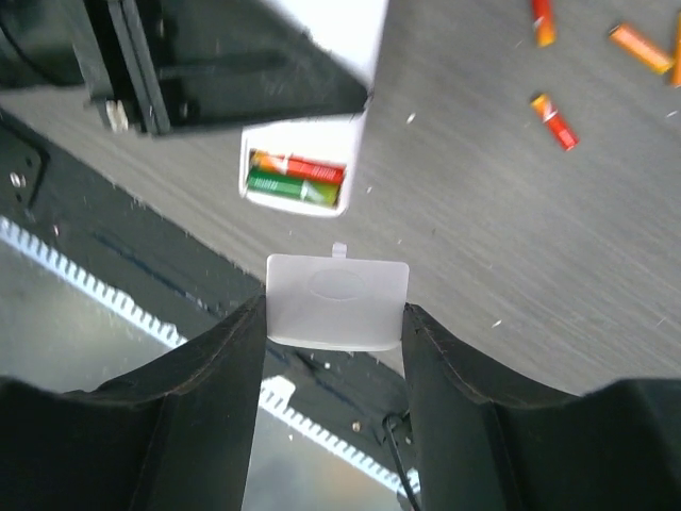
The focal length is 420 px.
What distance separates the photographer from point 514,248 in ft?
1.080

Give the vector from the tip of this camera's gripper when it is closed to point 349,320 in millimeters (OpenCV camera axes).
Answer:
(5, 5, -5)

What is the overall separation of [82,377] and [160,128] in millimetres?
423

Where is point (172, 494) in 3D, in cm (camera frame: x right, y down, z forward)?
(-2.8, 3.9, 6.8)

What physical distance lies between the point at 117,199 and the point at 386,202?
0.243m

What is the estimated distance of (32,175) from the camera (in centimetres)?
37.4

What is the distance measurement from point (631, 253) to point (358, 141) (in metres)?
0.256

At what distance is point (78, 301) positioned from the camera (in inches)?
16.84

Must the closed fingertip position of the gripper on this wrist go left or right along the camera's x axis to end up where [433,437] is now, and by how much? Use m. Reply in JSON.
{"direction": "right", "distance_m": 0.022}

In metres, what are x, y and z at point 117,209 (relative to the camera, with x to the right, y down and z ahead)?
(-0.205, -0.042, 0.378)

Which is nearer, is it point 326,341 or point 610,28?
point 326,341

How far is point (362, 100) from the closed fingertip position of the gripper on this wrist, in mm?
83

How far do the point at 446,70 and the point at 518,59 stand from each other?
48 mm

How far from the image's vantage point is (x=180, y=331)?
1.373 ft

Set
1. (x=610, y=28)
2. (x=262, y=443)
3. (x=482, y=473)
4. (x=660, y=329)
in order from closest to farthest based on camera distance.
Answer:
(x=482, y=473), (x=610, y=28), (x=660, y=329), (x=262, y=443)

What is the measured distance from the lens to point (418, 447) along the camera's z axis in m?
0.104

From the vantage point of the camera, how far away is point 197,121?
0.169 meters

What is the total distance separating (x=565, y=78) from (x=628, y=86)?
0.132 feet

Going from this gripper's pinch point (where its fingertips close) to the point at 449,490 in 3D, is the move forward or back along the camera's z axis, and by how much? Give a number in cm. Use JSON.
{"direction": "back", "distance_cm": 6.9}

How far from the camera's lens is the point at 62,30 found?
0.155m

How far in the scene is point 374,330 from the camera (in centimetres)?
14.5

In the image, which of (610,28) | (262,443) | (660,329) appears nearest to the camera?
(610,28)

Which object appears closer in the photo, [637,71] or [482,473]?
[482,473]

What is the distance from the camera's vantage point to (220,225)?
0.368m

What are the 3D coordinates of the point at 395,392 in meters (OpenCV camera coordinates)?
(0.051, 0.133, 0.403)

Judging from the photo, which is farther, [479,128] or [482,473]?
[479,128]

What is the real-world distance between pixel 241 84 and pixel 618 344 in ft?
1.163
